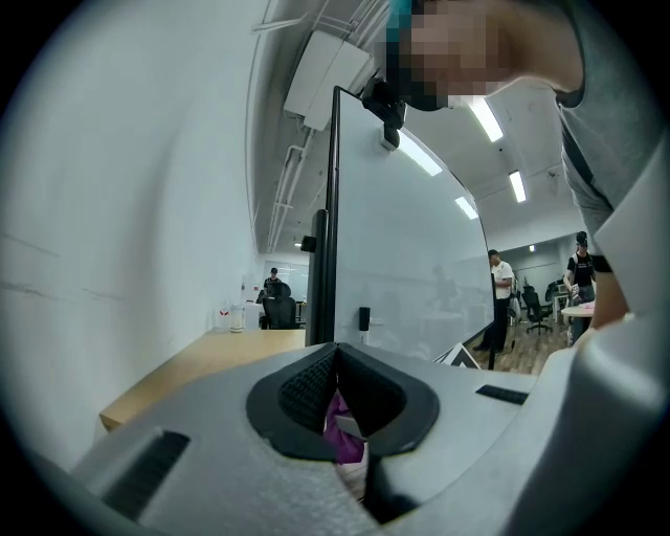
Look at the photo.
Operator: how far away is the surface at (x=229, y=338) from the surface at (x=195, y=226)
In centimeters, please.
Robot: 61.3 cm
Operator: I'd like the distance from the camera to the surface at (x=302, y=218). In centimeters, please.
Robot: 384.4 cm
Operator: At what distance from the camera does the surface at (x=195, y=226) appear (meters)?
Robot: 0.549 m
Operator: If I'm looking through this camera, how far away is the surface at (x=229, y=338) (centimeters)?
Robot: 74.2 cm
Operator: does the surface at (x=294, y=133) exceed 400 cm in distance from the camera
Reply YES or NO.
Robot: NO
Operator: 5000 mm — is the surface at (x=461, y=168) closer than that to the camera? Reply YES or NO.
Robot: YES
